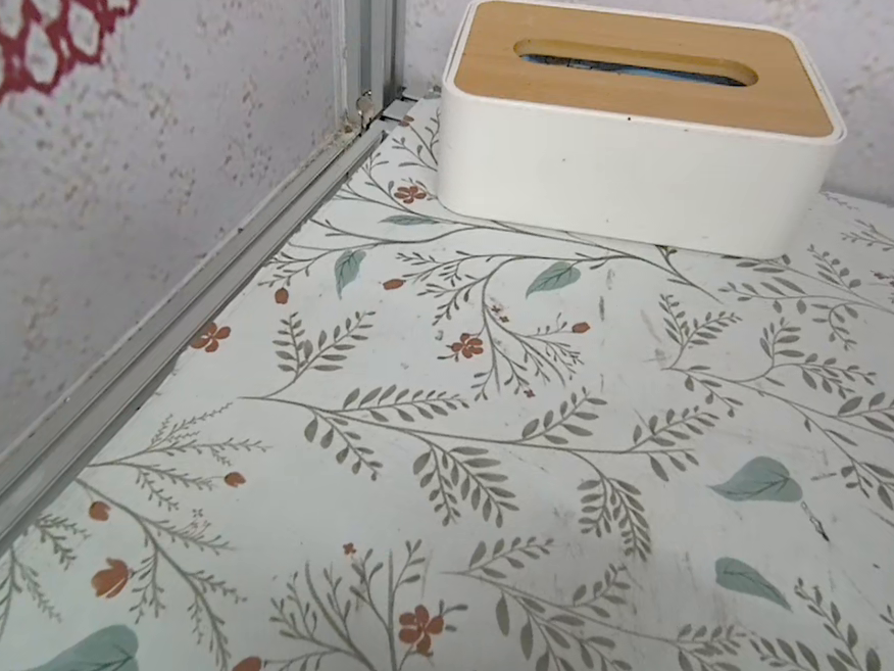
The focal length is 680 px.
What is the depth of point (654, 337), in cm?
28.6
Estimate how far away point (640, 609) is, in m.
0.206
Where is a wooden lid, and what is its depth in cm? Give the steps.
Pixel: (742, 53)
Endpoints: (464, 44), (816, 86)
Size in pixels = √((816 − 464)² + (86 − 44)²) = 354 px
Physical size ≈ 17.0 cm
Distance = focal length × physical size / size in pixels = 680 × 17.0 / 354 = 32.7 cm
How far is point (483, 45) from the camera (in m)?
0.345
